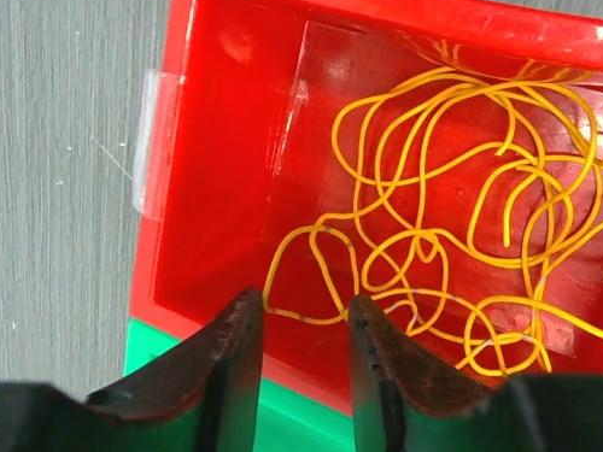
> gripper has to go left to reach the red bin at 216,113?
Yes.
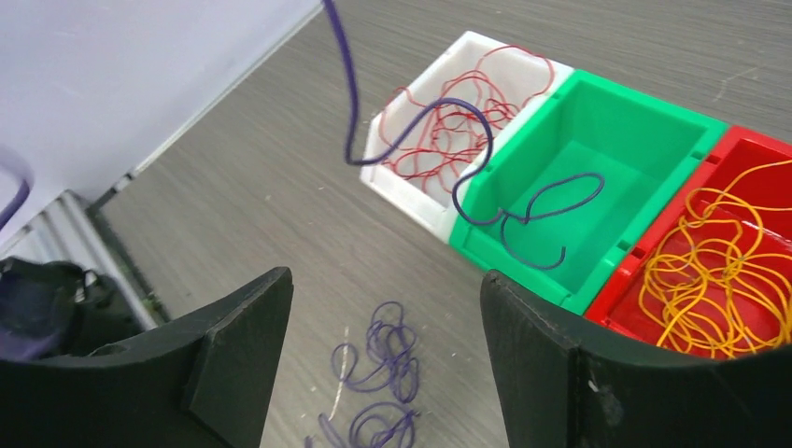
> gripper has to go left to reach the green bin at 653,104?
No.
